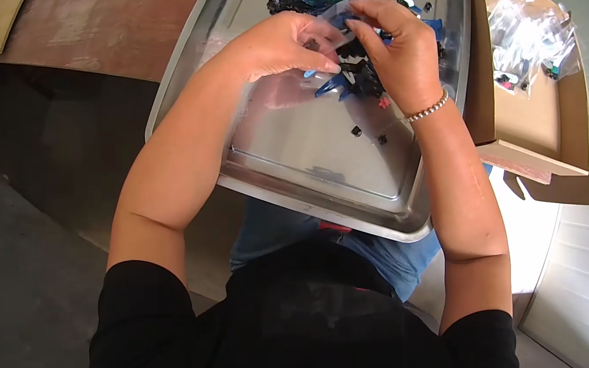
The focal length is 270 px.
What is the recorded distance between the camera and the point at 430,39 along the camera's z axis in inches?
7.60

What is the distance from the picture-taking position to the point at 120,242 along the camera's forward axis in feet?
0.730

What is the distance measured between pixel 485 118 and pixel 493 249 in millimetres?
164

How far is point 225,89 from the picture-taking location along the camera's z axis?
0.248 meters

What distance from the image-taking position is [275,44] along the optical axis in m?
0.240

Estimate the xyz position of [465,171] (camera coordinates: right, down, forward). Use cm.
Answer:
(17.3, -0.9, 23.2)

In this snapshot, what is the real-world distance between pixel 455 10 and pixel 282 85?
311 millimetres

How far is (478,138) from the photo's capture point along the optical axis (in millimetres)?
288

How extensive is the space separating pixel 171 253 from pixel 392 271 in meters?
0.395

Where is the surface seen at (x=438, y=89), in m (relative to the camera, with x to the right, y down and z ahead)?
(0.140, -0.088, 0.221)

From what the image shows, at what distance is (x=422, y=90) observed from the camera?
0.701 ft

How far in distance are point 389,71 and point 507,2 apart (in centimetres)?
33.0

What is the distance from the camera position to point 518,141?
31.9 cm

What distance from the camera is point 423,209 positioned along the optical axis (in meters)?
0.317

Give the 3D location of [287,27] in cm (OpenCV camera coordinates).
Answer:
(-0.7, -16.1, 24.3)

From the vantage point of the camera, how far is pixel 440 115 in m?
0.220

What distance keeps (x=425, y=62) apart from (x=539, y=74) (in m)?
0.382
